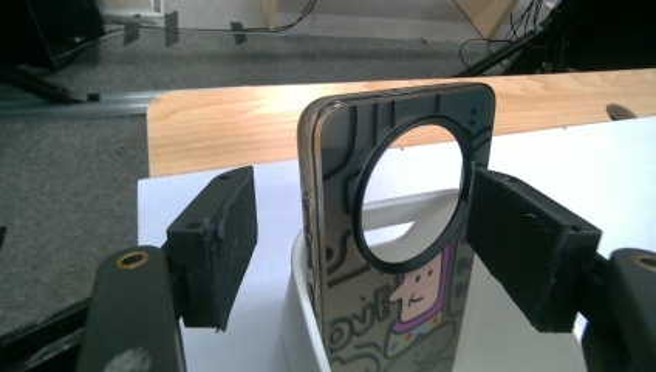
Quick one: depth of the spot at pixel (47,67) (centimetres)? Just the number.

100.4

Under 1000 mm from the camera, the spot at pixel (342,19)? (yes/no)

no

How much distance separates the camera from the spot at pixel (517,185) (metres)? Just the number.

0.086

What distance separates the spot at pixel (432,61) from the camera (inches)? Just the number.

63.1

